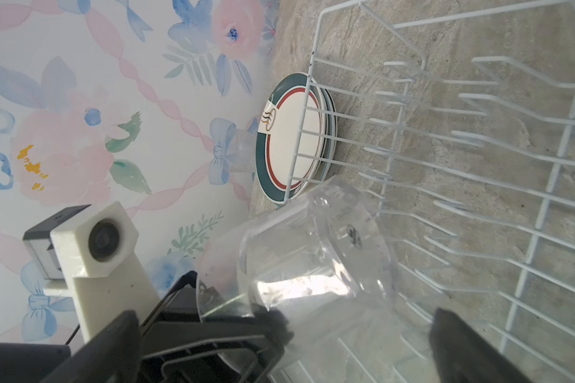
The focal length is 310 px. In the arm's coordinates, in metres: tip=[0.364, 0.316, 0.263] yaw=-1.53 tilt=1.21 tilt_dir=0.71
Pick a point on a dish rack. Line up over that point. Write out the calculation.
Dish rack: pixel (558, 189)
Spot straight below the gripper: (574, 295)
Gap right in the picture ≈ 0.007 m (as if seen from straight overhead; perspective puts the point's pixel left of the landing spot)
Gap up in the picture ≈ 0.070 m
Picture right, in the arm's axes = (cos(yaw), sin(yaw)) = (cos(-1.53), sin(-1.53)) = (0.041, -0.999)
Picture up, in the arm's axes = (-sin(yaw), cos(yaw)) = (0.999, 0.041)
Move = gap right × picture right + gap up × picture up = 0.007 × (0.041, -0.999) + 0.070 × (0.999, 0.041) = (0.070, -0.004) m
Goal = tip + move = (0.364, 0.316) + (0.070, -0.004) = (0.434, 0.312) m
Distance to move = √(0.070² + (-0.004)²) = 0.070 m
Lined up already (within 0.02 m)? 0.070 ≥ 0.02, so no
